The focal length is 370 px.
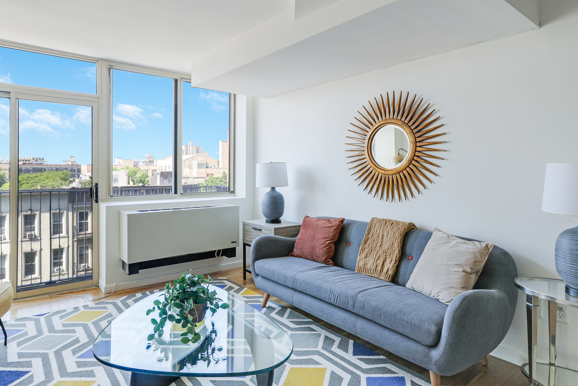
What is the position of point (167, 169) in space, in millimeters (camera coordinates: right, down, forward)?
(-1500, -291, 4405)

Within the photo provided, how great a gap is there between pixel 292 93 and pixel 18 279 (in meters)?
3.45

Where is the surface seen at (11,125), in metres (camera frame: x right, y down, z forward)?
(-2.67, -0.65, 3.30)

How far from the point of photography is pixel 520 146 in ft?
8.36

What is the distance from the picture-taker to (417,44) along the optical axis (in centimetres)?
271

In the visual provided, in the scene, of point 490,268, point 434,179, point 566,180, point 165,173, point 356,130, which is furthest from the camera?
point 165,173

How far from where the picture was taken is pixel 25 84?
3.36m

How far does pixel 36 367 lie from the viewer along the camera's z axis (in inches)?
90.1

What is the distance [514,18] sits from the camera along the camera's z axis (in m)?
2.26

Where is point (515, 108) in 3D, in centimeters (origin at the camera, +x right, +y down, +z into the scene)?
(151, -57, 255)

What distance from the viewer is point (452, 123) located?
9.45 ft

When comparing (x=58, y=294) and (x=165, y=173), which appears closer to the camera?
(x=58, y=294)

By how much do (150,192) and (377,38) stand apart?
3.04 m

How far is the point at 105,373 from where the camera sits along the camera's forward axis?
2264mm

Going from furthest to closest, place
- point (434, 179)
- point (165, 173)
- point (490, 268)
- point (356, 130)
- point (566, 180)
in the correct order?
point (165, 173) > point (356, 130) > point (434, 179) > point (490, 268) > point (566, 180)

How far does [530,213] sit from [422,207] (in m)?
0.76

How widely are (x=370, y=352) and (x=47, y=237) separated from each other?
3237 mm

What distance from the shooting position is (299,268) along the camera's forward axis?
3.16 meters

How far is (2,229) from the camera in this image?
11.0ft

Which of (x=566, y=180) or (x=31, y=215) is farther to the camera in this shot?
(x=31, y=215)

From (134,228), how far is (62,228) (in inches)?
31.2

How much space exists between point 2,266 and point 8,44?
2133 mm

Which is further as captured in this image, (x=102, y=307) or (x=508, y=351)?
(x=102, y=307)
